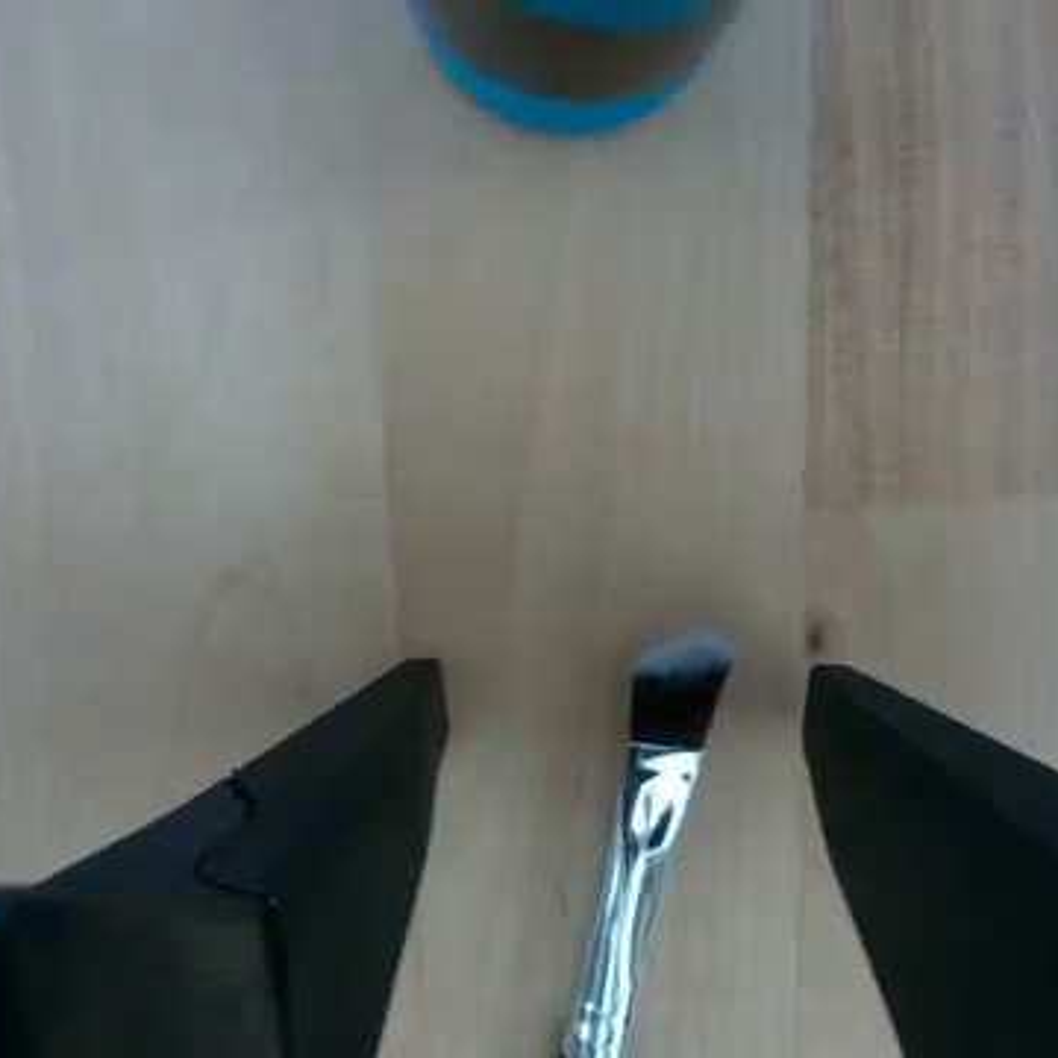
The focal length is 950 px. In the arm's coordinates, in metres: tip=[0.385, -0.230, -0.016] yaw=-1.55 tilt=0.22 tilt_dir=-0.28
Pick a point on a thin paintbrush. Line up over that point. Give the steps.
Thin paintbrush: pixel (668, 721)
Where the gripper would land: (620, 704)
Gap right in the image ~ 0.002 m
Gap up in the image ~ 0.003 m
Image right, in the arm's axes = (cos(yaw), sin(yaw)) = (cos(-1.55), sin(-1.55)) = (0.021, -1.000)
Image up, in the arm's axes = (-sin(yaw), cos(yaw)) = (1.000, 0.021)
Move = gap right * image right + gap up * image up = 0.002 * (0.021, -1.000) + 0.003 * (1.000, 0.021) = (0.003, -0.002) m
Goal = tip + move = (0.385, -0.230) + (0.003, -0.002) = (0.388, -0.232) m
Distance to move = sqrt(0.003**2 + (-0.002)**2) = 0.004 m
Already lined up (within 0.02 m)? 0.004 < 0.02, so yes
